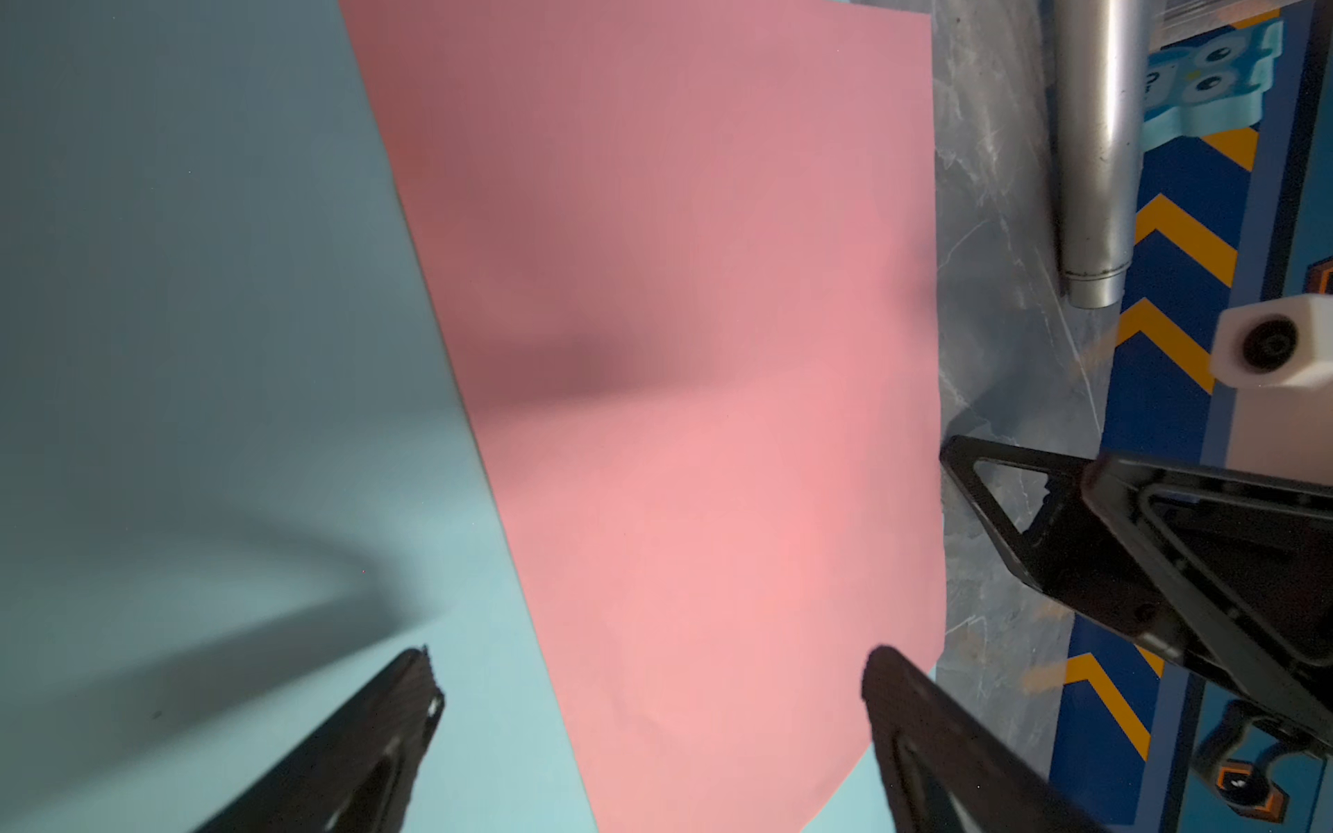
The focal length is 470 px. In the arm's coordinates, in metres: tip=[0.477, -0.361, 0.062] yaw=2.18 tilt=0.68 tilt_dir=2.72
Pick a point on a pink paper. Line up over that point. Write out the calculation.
Pink paper: pixel (664, 171)
Going straight down, the gripper lands at: (569, 589)
Gap right in the image ≈ 0.029 m
Gap up in the image ≈ 0.105 m
Image right, in the arm's axes = (cos(yaw), sin(yaw)) = (cos(2.18), sin(2.18)) = (-0.572, 0.820)
Image up, in the arm's axes = (-sin(yaw), cos(yaw)) = (-0.820, -0.572)
Move = gap right × image right + gap up × image up = 0.029 × (-0.572, 0.820) + 0.105 × (-0.820, -0.572) = (-0.103, -0.036) m
New position = tip + move = (0.477, -0.361) + (-0.103, -0.036) = (0.374, -0.397) m
Distance to move = √((-0.103)² + (-0.036)²) = 0.109 m
Lined up already (within 0.02 m)? 0.109 ≥ 0.02, so no
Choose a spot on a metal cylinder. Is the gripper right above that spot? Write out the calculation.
Metal cylinder: pixel (1099, 27)
Going straight down, the gripper lands at: (569, 589)
Gap right in the image ≈ 0.261 m
Gap up in the image ≈ 0.198 m
Image right, in the arm's axes = (cos(yaw), sin(yaw)) = (cos(2.18), sin(2.18)) = (-0.572, 0.820)
Image up, in the arm's axes = (-sin(yaw), cos(yaw)) = (-0.820, -0.572)
Move = gap right × image right + gap up × image up = 0.261 × (-0.572, 0.820) + 0.198 × (-0.820, -0.572) = (-0.312, 0.101) m
New position = tip + move = (0.477, -0.361) + (-0.312, 0.101) = (0.165, -0.260) m
Distance to move = √((-0.312)² + 0.101²) = 0.328 m
Lined up (within 0.02 m)? 0.328 ≥ 0.02, so no
